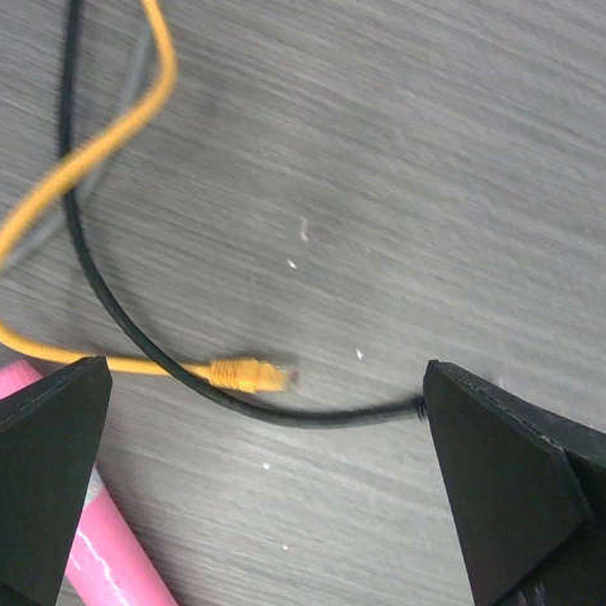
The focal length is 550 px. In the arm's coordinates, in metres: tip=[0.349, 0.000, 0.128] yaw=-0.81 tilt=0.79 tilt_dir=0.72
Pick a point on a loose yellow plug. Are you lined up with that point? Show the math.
Loose yellow plug: pixel (251, 374)
Going straight down, the gripper lands at: (255, 321)
Gap right in the picture ~ -0.002 m
Gap up in the picture ~ -0.023 m
Picture right, in the arm's axes = (cos(yaw), sin(yaw)) = (cos(-0.81), sin(-0.81)) = (0.689, -0.724)
Picture up, in the arm's axes = (-sin(yaw), cos(yaw)) = (0.724, 0.689)
Move = gap right * picture right + gap up * picture up = -0.002 * (0.689, -0.724) + (-0.023) * (0.724, 0.689) = (-0.018, -0.014) m
New position = tip + move = (0.349, 0.000) + (-0.018, -0.014) = (0.331, -0.014) m
Length of the move = sqrt((-0.018)**2 + (-0.014)**2) = 0.023 m
Lined up (within 0.02 m)? 0.023 >= 0.02, so no
